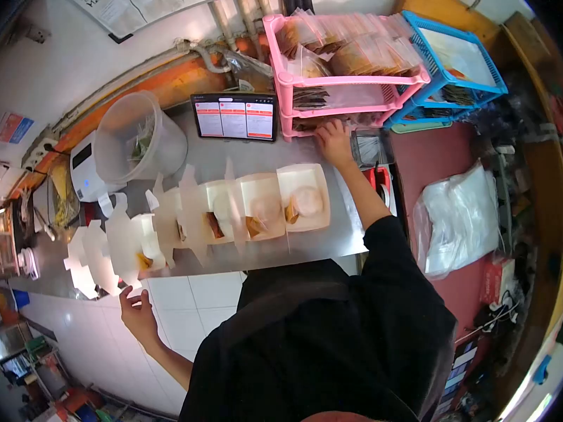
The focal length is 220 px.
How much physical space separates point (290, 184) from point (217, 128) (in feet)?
0.924

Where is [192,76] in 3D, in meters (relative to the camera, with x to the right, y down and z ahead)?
(-0.264, -0.415, 0.525)

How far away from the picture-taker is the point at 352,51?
0.987 ft

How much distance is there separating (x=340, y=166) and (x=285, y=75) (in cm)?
25.6

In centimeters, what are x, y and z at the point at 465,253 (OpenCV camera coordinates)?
(63.2, 13.9, 52.8)

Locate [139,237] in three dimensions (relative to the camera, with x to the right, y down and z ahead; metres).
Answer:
(-0.488, 0.090, 0.629)

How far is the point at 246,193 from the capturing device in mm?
672

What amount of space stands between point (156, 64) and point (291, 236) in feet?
2.077

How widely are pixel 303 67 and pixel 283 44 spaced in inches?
3.08

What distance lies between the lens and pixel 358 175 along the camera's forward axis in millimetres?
475

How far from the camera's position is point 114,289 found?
1.856ft

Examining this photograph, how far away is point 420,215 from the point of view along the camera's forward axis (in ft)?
1.897

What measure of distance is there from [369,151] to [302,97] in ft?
0.962

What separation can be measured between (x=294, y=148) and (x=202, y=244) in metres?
0.399

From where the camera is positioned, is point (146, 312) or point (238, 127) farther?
point (238, 127)

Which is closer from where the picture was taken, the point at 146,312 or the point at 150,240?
the point at 146,312

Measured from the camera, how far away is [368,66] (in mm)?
295

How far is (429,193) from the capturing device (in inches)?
22.28

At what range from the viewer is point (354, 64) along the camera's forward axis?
1.017 ft

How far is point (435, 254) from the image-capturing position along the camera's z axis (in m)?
0.566
